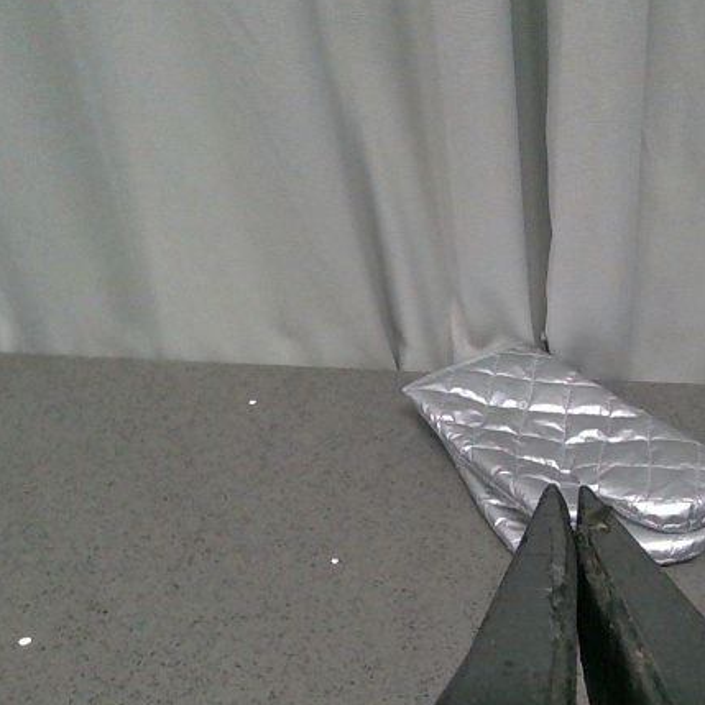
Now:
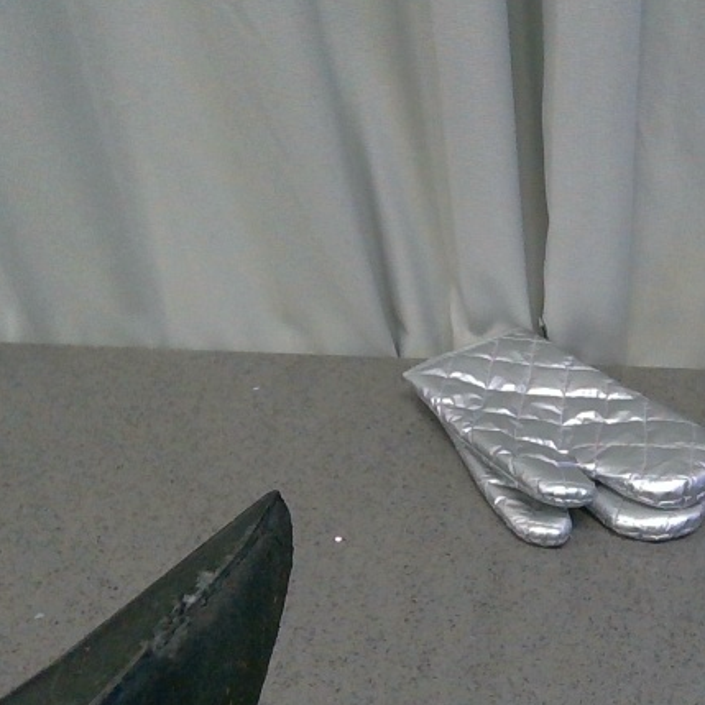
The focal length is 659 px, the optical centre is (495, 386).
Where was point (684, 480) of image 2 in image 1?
[689, 503]
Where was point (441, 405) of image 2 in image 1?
[441, 421]
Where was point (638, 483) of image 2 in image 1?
[642, 506]
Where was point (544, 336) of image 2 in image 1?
[546, 350]
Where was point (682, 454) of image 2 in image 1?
[687, 475]
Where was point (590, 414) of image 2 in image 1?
[593, 433]
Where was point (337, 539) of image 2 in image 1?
[334, 561]
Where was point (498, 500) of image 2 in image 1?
[499, 521]
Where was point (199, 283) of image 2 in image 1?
[196, 294]
